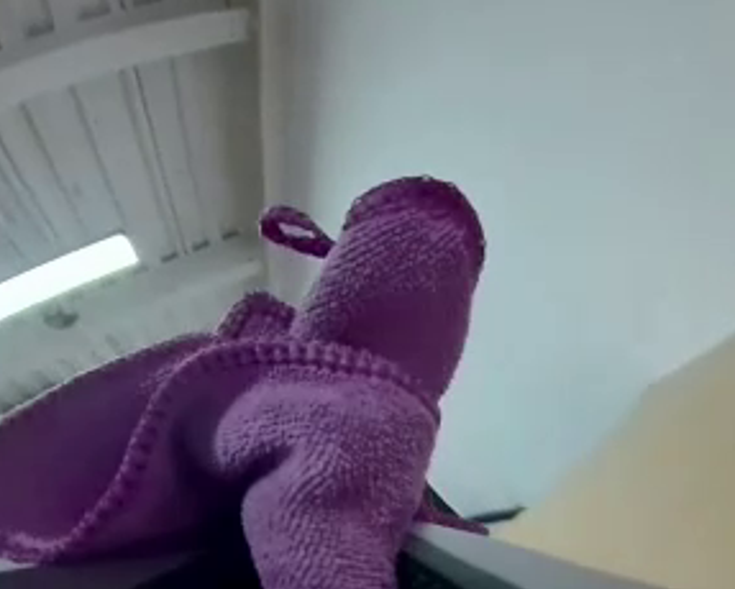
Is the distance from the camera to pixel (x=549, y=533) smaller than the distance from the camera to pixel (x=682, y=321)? Yes
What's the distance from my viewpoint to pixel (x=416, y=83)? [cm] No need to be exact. 102 cm
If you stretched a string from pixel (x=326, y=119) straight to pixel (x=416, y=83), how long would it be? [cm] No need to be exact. 55 cm
